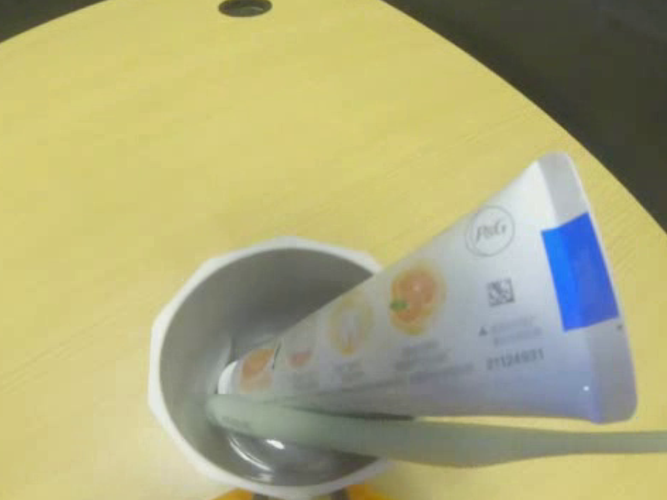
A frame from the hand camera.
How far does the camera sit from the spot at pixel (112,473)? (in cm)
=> 18.9 cm.
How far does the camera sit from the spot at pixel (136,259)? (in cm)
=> 26.0 cm.
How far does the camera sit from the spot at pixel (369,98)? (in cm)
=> 36.8 cm.
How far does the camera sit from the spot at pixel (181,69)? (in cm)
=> 37.4 cm.
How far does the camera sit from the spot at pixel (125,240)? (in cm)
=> 26.7 cm.
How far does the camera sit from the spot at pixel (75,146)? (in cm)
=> 31.2 cm.
